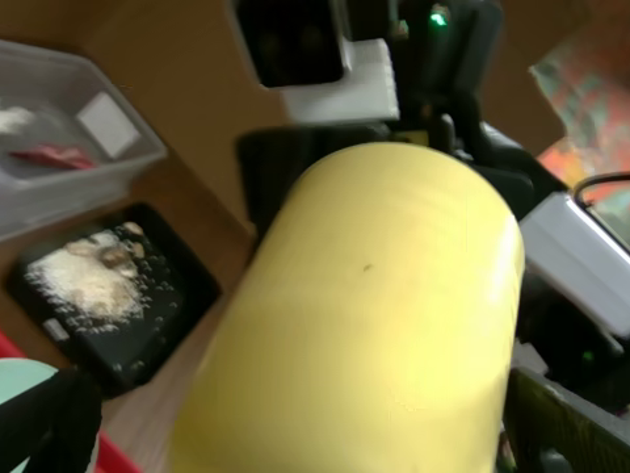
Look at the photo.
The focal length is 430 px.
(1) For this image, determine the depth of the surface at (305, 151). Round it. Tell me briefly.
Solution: About 7 in from the camera.
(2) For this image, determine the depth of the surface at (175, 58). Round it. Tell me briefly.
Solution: About 34 in from the camera.
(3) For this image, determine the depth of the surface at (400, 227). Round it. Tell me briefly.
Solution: About 4 in from the camera.
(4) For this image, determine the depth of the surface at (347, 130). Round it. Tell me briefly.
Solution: About 7 in from the camera.
